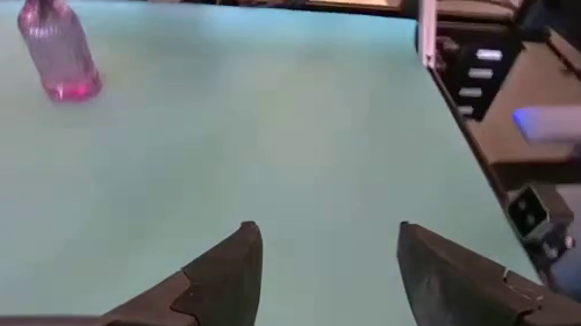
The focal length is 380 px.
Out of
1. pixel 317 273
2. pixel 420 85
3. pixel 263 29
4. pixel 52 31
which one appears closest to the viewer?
pixel 317 273

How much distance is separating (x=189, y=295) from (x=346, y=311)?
28.1 centimetres

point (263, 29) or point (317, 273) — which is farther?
point (263, 29)

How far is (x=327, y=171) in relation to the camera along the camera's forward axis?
1.396ft

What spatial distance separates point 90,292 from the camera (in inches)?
12.11

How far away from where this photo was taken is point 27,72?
0.504m

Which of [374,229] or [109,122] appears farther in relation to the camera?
[109,122]

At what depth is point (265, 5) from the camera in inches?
25.96

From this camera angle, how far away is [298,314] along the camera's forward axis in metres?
0.310

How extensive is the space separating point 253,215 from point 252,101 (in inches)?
7.24

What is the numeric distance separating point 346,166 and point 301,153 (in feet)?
0.179

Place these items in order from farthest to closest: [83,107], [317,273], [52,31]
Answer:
[83,107] → [52,31] → [317,273]

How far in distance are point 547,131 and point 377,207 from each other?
22.40 inches

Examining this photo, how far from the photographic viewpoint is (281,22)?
0.651 metres

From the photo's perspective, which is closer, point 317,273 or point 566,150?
point 317,273

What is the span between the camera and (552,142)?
0.751 metres

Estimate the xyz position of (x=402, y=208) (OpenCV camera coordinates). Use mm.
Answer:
(119, 48, 396)

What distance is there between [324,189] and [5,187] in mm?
320

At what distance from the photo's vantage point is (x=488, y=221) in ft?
1.291

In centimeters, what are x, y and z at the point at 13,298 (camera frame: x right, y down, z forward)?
(-22.1, 10.8, 29.9)

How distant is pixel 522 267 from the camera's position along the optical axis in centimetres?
35.5

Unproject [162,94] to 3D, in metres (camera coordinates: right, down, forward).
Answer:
(-0.167, -0.089, 0.496)

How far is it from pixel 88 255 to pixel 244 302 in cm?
30.2
